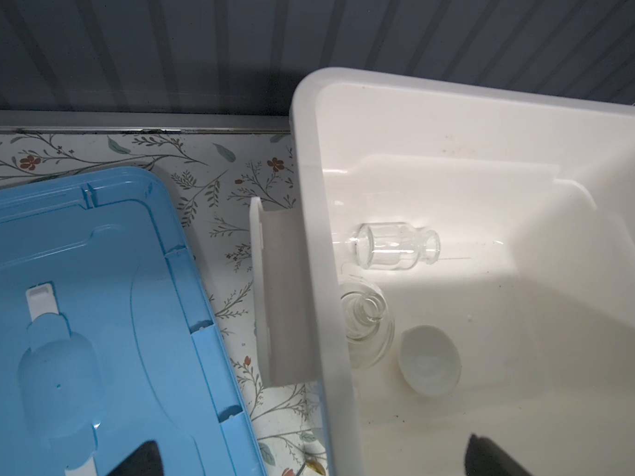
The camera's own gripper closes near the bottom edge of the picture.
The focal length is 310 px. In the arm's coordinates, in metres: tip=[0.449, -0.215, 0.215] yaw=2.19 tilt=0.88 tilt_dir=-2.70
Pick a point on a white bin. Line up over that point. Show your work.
White bin: pixel (603, 265)
Going straight down, the gripper lands at: (263, 432)
Offset right in the picture ≈ 0.343 m
Offset up in the picture ≈ 0.149 m
Picture right, in the arm's axes = (cos(yaw), sin(yaw)) = (cos(2.19), sin(2.19)) = (-0.580, 0.814)
Picture up, in the arm's axes = (-sin(yaw), cos(yaw)) = (-0.814, -0.580)
Move = offset right × picture right + offset up × picture up = 0.343 × (-0.580, 0.814) + 0.149 × (-0.814, -0.580) = (-0.320, 0.193) m
Target = tip + move = (0.449, -0.215) + (-0.320, 0.193) = (0.129, -0.022) m
Distance to move = √((-0.320)² + 0.193²) = 0.374 m
Lined up to begin with (within 0.02 m)? 0.374 ≥ 0.02, so no
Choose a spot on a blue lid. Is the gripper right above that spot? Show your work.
Blue lid: pixel (47, 350)
Going straight down, the gripper lands at: (263, 432)
Offset right in the picture ≈ -0.175 m
Offset up in the picture ≈ 0.059 m
Picture right, in the arm's axes = (cos(yaw), sin(yaw)) = (cos(2.19), sin(2.19)) = (-0.580, 0.814)
Picture up, in the arm's axes = (-sin(yaw), cos(yaw)) = (-0.814, -0.580)
Move = offset right × picture right + offset up × picture up = -0.175 × (-0.580, 0.814) + 0.059 × (-0.814, -0.580) = (0.053, -0.177) m
Target = tip + move = (0.449, -0.215) + (0.053, -0.177) = (0.502, -0.392) m
Distance to move = √(0.053² + (-0.177)²) = 0.185 m
Lined up (within 0.02 m)? 0.185 ≥ 0.02, so no
